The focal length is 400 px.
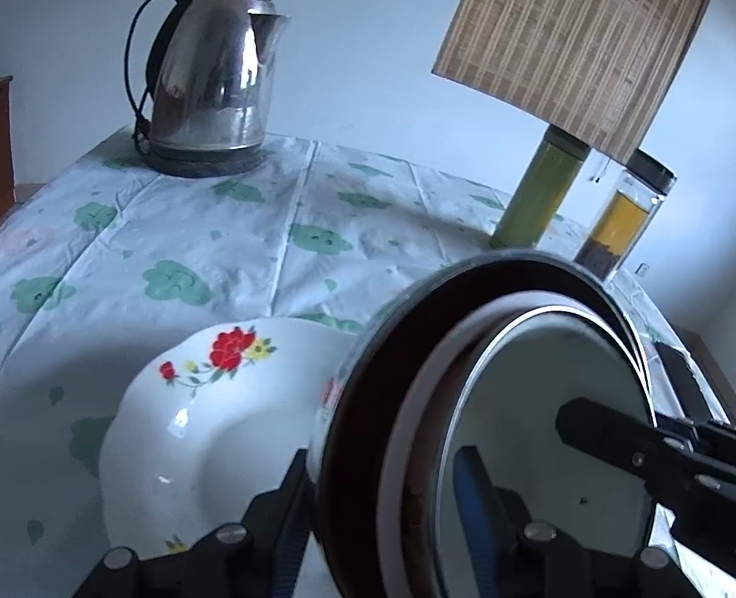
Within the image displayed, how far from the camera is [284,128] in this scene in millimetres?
1635

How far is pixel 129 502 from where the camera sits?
0.397 feet

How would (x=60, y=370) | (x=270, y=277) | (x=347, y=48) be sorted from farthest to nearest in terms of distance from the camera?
1. (x=347, y=48)
2. (x=270, y=277)
3. (x=60, y=370)

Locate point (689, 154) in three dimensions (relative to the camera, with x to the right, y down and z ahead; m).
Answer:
(1.845, -0.951, 1.638)

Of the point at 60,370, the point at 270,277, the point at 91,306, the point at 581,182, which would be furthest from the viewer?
the point at 581,182

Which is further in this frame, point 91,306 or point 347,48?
point 347,48

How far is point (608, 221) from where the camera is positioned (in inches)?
16.63

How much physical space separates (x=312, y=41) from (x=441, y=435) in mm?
1744

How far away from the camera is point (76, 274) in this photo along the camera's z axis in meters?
0.261

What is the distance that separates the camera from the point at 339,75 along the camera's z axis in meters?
1.499

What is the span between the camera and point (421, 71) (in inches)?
59.01

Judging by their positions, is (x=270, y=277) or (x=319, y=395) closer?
(x=319, y=395)

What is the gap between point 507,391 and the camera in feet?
0.448

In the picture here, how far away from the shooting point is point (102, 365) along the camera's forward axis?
209 millimetres

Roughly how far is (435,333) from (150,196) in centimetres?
39.5

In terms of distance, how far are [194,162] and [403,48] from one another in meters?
1.396

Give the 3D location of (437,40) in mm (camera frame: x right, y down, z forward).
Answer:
(271, -1120, 1408)

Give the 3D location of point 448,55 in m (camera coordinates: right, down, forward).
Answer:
(0.333, -1.097, 1.482)

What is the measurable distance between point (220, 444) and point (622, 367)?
0.188m

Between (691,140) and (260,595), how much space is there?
103.42 inches

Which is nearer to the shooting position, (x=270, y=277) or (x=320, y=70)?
(x=270, y=277)

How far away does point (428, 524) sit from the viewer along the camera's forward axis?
0.247ft

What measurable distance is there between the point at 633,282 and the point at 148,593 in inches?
31.57
